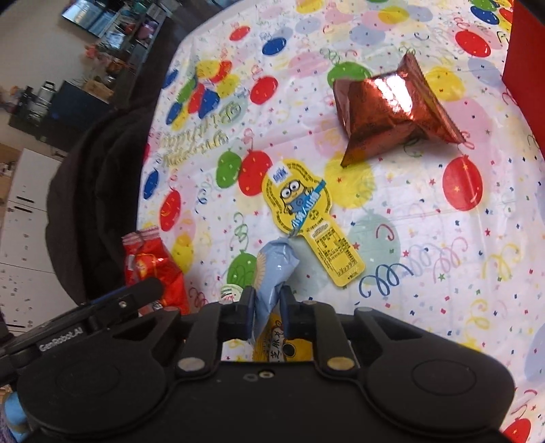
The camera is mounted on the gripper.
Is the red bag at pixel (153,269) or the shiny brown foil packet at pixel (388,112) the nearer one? shiny brown foil packet
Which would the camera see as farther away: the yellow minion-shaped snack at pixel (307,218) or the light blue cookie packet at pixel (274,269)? yellow minion-shaped snack
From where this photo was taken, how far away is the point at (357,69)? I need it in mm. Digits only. 214
